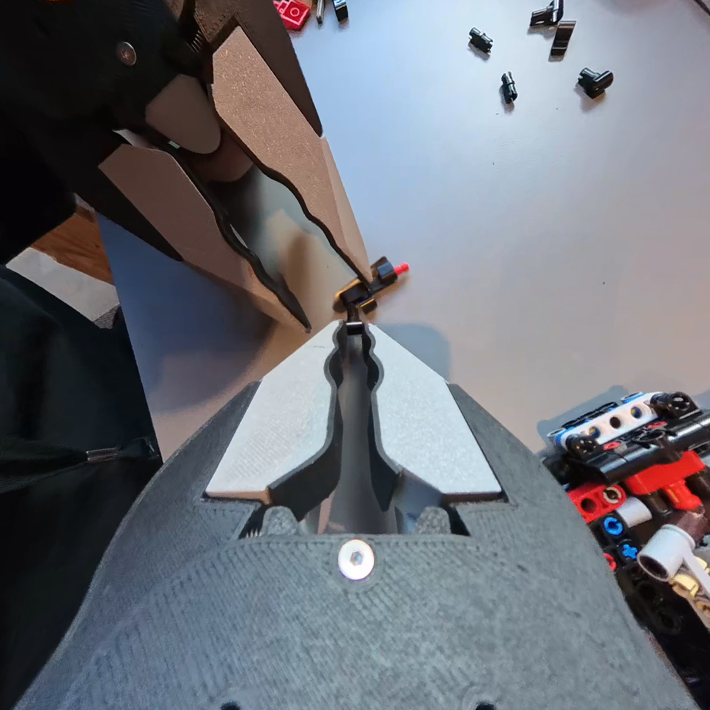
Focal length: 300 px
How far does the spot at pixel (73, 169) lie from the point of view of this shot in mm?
I'd say 110 mm.

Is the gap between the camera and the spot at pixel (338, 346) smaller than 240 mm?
Yep.

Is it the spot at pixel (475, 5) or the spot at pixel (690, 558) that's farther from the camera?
I think the spot at pixel (475, 5).

